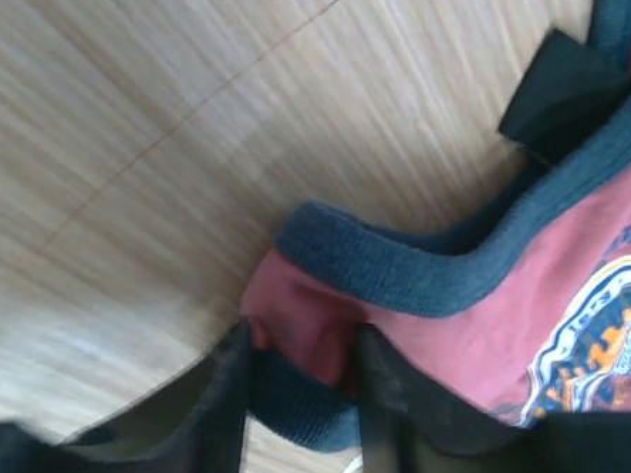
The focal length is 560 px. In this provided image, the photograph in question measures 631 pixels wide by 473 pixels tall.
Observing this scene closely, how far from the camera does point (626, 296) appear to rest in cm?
29.7

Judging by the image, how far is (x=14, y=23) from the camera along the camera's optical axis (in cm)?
10.3

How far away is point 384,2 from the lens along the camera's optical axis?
5.74 inches

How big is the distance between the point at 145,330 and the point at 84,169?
0.049 meters

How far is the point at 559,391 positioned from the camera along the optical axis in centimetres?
30.4

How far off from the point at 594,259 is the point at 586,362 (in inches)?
4.67

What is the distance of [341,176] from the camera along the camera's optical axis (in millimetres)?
164

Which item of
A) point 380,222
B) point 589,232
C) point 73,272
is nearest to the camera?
point 73,272

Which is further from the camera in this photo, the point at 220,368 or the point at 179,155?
the point at 179,155

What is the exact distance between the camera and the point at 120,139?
0.123 meters

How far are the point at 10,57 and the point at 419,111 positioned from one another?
11.0 centimetres

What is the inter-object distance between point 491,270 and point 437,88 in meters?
0.057

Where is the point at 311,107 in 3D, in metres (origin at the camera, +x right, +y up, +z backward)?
(-0.001, 0.034, -0.148)

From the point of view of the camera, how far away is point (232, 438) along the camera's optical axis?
0.089 metres

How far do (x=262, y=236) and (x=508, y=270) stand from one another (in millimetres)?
79

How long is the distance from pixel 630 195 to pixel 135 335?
17.5 centimetres

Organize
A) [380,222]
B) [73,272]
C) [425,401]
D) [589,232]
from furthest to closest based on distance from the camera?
[589,232] > [380,222] > [73,272] > [425,401]

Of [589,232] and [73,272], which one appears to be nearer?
[73,272]

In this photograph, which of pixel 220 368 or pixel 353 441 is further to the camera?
pixel 353 441

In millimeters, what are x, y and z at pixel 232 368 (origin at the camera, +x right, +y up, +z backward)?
(-16, -25, -105)

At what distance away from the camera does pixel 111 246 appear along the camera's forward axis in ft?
0.438

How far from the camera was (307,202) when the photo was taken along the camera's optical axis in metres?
0.148

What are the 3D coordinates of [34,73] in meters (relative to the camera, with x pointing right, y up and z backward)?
(-0.054, 0.032, -0.108)
